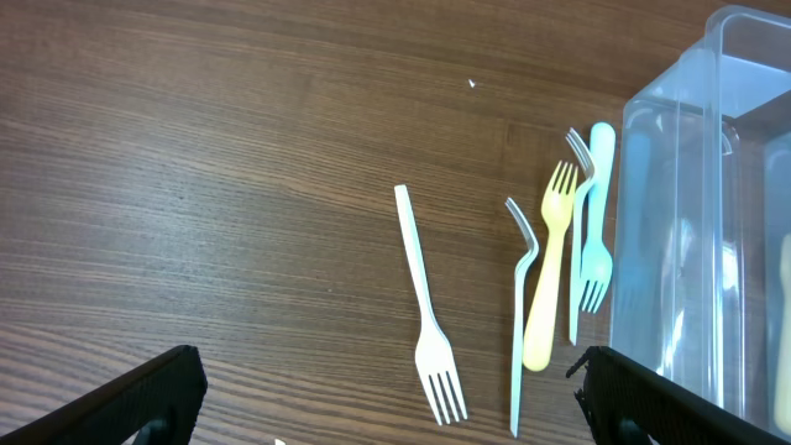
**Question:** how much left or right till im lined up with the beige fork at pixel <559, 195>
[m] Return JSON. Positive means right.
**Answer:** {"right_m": 0.129}

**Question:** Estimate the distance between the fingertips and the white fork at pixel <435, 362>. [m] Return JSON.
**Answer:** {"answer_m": 0.195}

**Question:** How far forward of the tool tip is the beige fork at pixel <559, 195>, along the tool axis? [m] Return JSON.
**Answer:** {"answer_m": 0.224}

